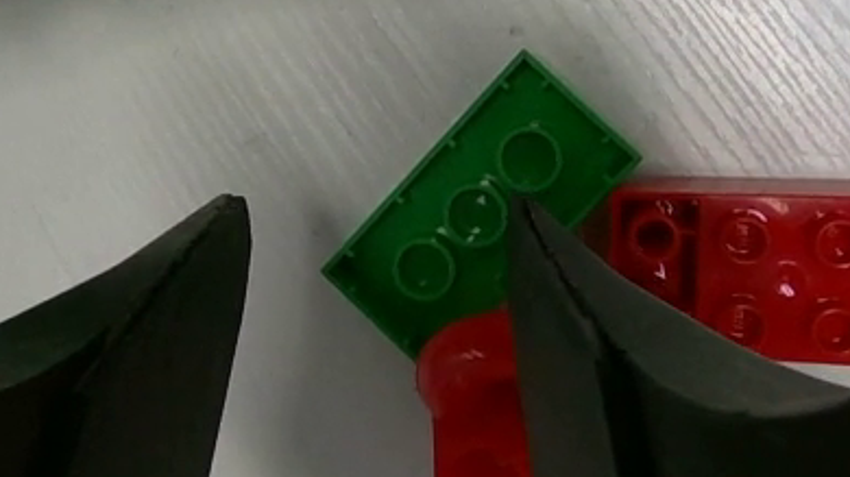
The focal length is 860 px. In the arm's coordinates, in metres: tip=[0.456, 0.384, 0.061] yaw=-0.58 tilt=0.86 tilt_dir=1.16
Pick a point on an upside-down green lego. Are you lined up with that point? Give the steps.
Upside-down green lego: at (478, 197)
Where the gripper would land if it went straight down: (412, 193)
Gap right in the image ≈ 0.014 m
Gap up in the image ≈ 0.001 m
Image right, in the arm's axes = (cos(yaw), sin(yaw)) = (cos(-0.58), sin(-0.58)) = (0.836, -0.548)
Image up, in the arm's axes = (-sin(yaw), cos(yaw)) = (0.548, 0.836)
Move = gap right × image right + gap up × image up = 0.014 × (0.836, -0.548) + 0.001 × (0.548, 0.836) = (0.012, -0.007) m
Goal = tip + move = (0.456, 0.384) + (0.012, -0.007) = (0.468, 0.377) m
Length of the move = √(0.012² + (-0.007)²) = 0.014 m
Lined up (within 0.02 m)? 0.014 < 0.02, so yes
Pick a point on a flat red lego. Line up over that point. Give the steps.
Flat red lego: at (796, 273)
Where the gripper would land if it went straight down: (412, 193)
Gap right in the image ≈ 0.074 m
Gap up in the image ≈ -0.010 m
Image right, in the arm's axes = (cos(yaw), sin(yaw)) = (cos(-0.58), sin(-0.58)) = (0.836, -0.548)
Image up, in the arm's axes = (-sin(yaw), cos(yaw)) = (0.548, 0.836)
Move = gap right × image right + gap up × image up = 0.074 × (0.836, -0.548) + (-0.010) × (0.548, 0.836) = (0.056, -0.049) m
Goal = tip + move = (0.456, 0.384) + (0.056, -0.049) = (0.512, 0.335) m
Length of the move = √(0.056² + (-0.049)²) = 0.074 m
Lined up to begin with (within 0.02 m)? 0.074 ≥ 0.02, so no
